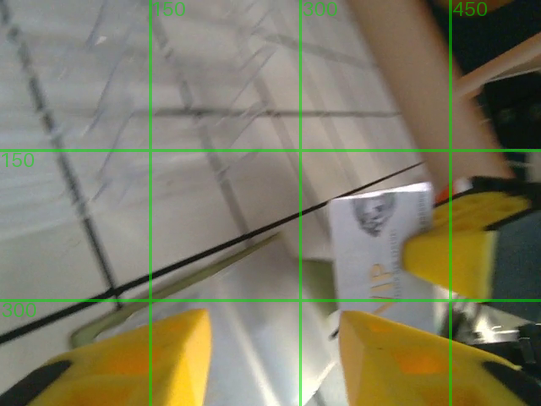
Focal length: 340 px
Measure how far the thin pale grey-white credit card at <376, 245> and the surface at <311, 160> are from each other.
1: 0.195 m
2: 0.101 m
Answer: 1: 0.195 m
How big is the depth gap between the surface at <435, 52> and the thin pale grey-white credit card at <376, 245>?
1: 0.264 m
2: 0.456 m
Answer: 2: 0.456 m
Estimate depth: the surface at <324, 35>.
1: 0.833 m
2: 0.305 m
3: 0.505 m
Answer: 3: 0.505 m
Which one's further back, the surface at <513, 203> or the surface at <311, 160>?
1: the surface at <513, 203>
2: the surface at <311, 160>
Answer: 2: the surface at <311, 160>
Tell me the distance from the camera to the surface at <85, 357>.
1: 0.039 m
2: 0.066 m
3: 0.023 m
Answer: 2: 0.066 m
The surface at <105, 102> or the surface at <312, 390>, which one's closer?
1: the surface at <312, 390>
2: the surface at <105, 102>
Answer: 2: the surface at <105, 102>
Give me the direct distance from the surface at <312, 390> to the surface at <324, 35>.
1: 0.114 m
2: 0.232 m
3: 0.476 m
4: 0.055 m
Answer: 3: 0.476 m
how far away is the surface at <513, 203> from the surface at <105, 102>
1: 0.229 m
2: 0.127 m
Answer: 1: 0.229 m
